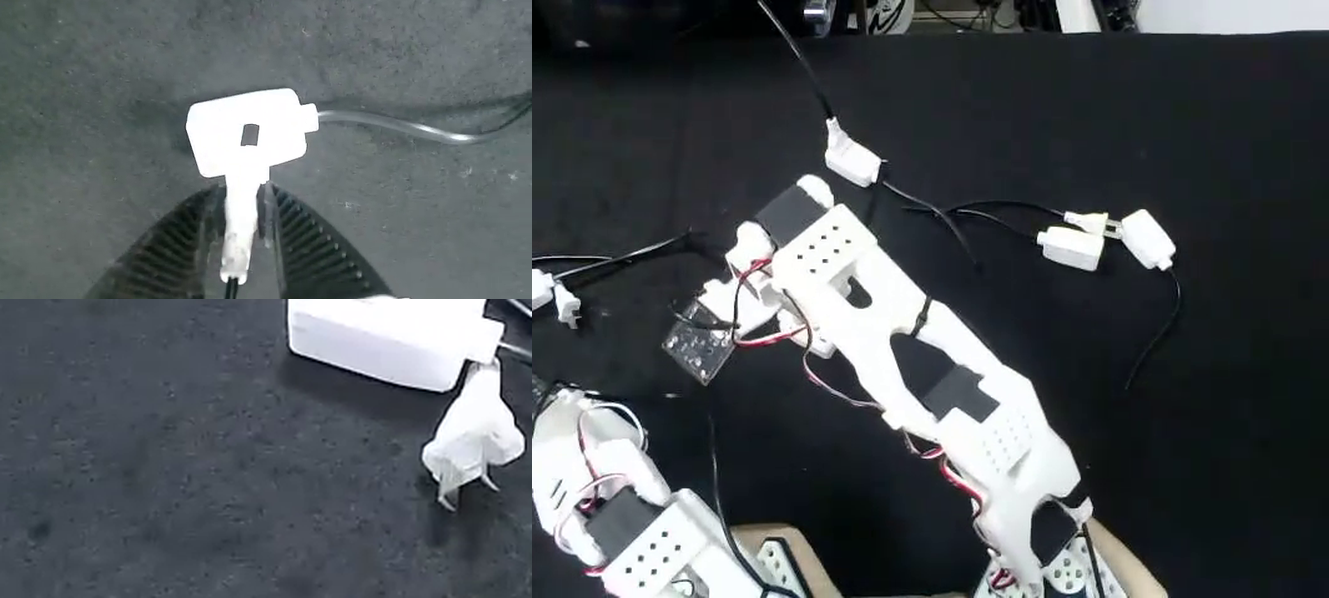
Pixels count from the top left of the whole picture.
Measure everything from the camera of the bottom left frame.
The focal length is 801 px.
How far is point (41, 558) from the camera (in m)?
0.196
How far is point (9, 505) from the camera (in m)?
0.202
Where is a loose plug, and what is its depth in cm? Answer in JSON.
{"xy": [469, 441], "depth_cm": 19.9}
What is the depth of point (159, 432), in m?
0.214
